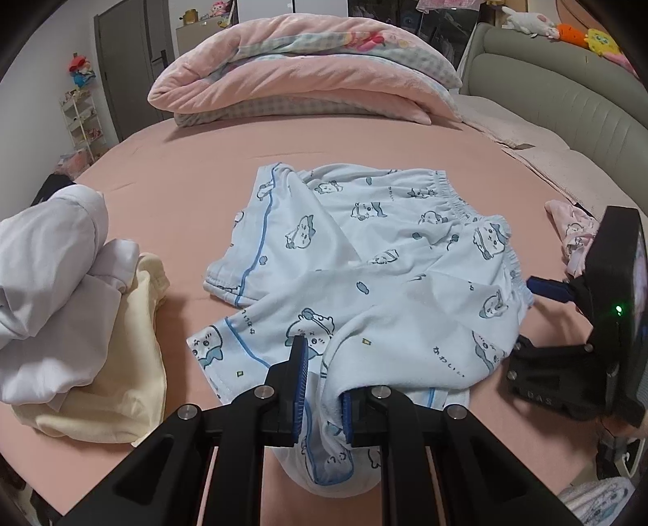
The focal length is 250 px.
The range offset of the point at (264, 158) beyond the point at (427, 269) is 20.5 centimeters.
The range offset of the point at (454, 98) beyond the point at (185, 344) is 63.1 centimeters.
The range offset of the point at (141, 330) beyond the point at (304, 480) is 2.8 centimeters.
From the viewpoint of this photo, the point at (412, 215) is 26.6 centimeters away.
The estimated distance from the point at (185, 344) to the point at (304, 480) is 14.0 centimeters.
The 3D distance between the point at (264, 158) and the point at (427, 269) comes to 34.6 centimeters.
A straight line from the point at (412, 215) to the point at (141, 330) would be 27.5 centimeters long.
